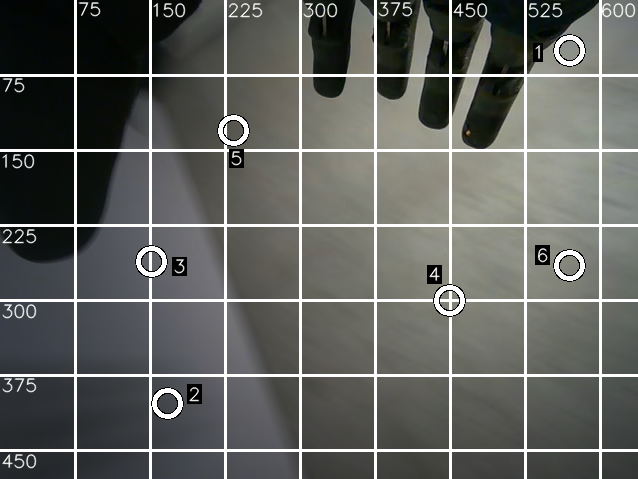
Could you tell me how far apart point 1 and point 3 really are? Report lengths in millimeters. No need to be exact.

I'd say 702 millimetres.

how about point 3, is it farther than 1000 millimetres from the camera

No.

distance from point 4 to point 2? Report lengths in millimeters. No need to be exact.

Looks like 392 millimetres.

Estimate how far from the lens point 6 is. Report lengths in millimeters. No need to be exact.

533 millimetres, roughly.

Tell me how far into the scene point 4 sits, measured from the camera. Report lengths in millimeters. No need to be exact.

That's 569 millimetres.

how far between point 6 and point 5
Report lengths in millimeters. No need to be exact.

621 millimetres or so.

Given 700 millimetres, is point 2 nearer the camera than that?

Yes.

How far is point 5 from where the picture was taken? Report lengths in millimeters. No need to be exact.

783 millimetres, roughly.

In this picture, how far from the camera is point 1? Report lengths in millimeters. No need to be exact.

615 millimetres or so.

